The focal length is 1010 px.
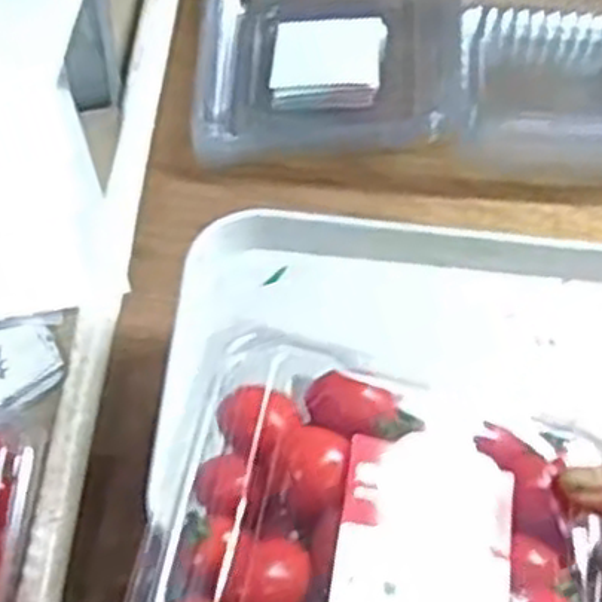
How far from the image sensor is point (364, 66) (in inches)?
30.01

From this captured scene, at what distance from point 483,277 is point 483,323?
0.086ft

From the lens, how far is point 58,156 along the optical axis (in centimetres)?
66.8

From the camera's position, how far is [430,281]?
0.584 metres

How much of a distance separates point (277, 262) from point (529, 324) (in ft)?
0.482

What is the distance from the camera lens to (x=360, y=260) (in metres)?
0.588

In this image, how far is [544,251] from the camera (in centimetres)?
58.6

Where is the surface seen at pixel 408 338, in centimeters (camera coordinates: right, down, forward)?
(6.1, 2.2, 58.3)

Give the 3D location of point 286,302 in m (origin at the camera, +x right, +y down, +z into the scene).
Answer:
(-0.009, 0.002, 0.581)

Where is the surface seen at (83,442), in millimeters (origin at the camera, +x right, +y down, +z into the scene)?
(-132, 86, 606)

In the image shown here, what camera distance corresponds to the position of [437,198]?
757 mm

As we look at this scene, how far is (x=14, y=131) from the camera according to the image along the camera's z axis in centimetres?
64.1

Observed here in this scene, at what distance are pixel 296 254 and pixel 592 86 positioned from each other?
35.7 cm

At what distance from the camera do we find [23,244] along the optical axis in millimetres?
630

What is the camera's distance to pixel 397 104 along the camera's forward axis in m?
0.744

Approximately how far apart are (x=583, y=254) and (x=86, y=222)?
0.313 metres
